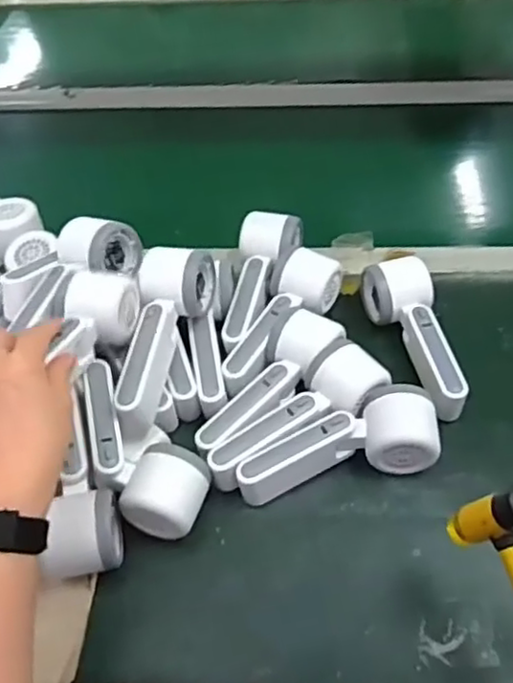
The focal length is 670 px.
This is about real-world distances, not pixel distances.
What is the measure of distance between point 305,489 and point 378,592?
99mm

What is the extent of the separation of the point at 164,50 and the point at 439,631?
988 millimetres

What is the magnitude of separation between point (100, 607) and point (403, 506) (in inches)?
9.64

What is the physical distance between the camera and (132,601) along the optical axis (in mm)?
499

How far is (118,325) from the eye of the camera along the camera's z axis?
558 millimetres

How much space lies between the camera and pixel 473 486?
54.0 cm

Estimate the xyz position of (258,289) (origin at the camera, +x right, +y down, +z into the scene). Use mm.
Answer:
(3, -49, 644)

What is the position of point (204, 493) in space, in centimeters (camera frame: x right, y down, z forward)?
(-4.0, 11.8, 51.8)

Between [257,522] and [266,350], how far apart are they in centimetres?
15.3

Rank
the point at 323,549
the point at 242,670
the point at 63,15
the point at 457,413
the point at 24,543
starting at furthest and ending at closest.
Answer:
the point at 63,15 > the point at 457,413 > the point at 323,549 > the point at 242,670 > the point at 24,543

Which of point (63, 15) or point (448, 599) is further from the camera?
point (63, 15)

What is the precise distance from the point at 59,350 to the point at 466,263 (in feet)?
1.383

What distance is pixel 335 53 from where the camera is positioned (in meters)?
1.047

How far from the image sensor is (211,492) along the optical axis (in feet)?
1.782

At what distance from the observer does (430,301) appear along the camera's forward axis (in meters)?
0.621

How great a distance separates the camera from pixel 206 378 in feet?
1.904

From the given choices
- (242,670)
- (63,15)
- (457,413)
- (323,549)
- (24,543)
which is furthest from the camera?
(63,15)

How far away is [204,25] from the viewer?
1.148 meters

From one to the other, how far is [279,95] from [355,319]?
1.457ft

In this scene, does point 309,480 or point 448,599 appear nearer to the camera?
point 448,599

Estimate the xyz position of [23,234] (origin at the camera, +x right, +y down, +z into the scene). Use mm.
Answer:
(-234, -106, 691)

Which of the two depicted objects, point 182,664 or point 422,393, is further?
point 422,393

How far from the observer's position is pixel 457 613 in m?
0.466
